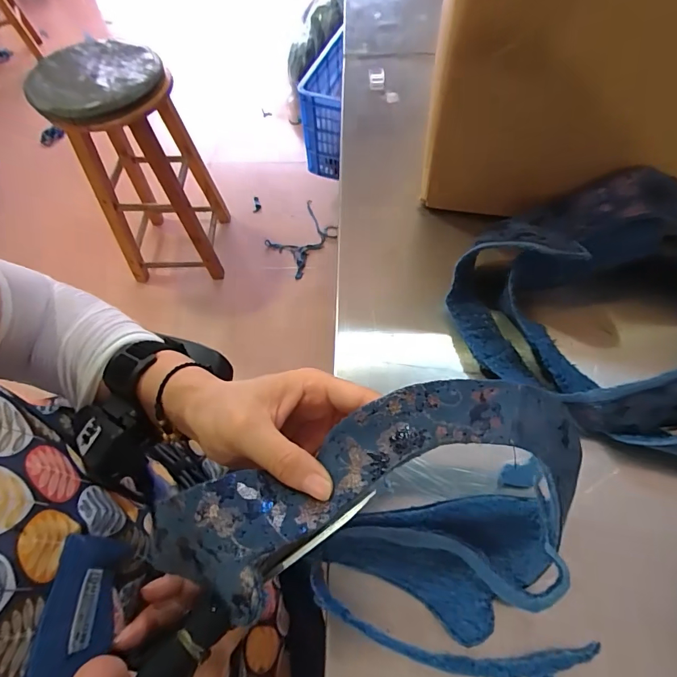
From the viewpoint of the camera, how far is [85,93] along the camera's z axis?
89.2 centimetres

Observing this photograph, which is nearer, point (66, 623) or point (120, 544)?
point (66, 623)

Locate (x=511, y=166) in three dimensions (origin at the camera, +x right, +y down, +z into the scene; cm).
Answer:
(14.1, -14.0, 34.3)

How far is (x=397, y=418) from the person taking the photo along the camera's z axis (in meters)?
0.21

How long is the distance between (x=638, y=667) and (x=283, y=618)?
0.963 ft

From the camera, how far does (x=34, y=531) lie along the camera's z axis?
0.22 m

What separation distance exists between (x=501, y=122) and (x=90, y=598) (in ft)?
1.35

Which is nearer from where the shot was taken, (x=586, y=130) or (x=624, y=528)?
(x=586, y=130)

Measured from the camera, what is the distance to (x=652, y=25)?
23.9 centimetres

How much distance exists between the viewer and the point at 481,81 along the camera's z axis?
0.938 ft

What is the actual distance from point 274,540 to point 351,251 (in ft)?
1.65

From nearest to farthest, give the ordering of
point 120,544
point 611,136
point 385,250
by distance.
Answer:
1. point 120,544
2. point 611,136
3. point 385,250

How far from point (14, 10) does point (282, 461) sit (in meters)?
2.82

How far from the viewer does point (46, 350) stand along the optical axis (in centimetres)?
33.0

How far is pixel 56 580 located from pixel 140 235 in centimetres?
153.7

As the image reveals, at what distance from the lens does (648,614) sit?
0.31 meters

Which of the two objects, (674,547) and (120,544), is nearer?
(120,544)

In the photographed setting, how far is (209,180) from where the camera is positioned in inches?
53.96

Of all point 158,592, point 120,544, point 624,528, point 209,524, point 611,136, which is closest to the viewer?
point 209,524

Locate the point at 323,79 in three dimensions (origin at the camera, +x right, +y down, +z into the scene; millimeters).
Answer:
(-46, -785, 1280)

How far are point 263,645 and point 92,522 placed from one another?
0.23 m

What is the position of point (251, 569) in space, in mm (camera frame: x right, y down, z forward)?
(-40, 105, 192)

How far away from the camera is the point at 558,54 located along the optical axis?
26.0 centimetres
